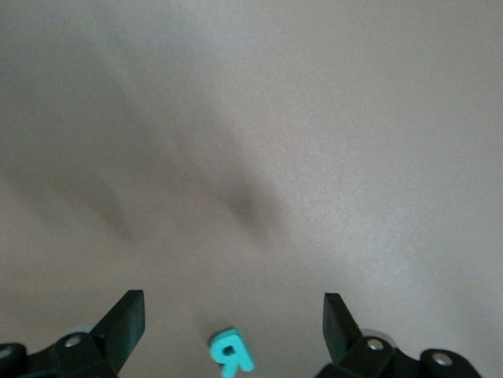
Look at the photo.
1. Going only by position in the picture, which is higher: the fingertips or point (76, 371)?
the fingertips
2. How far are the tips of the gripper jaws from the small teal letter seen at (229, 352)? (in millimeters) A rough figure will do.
86
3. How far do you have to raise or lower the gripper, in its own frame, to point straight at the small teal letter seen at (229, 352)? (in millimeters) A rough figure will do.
63 down
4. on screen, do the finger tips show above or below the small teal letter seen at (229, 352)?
above
